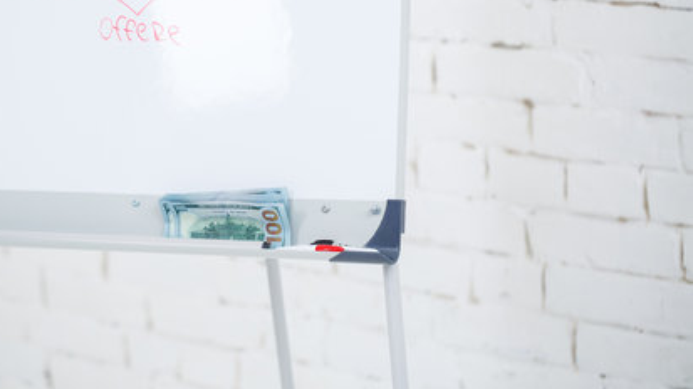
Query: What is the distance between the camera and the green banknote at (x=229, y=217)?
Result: I'd estimate 1.686 m.
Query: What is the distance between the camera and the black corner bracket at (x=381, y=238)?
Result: I'd estimate 1.659 m.
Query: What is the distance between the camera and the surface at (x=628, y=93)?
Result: I'd estimate 1.921 m.
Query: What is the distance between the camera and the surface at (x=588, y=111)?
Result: I'd estimate 1.952 m.
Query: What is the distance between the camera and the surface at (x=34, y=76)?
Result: I'd estimate 1.780 m.
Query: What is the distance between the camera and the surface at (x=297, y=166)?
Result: I'd estimate 1.692 m.
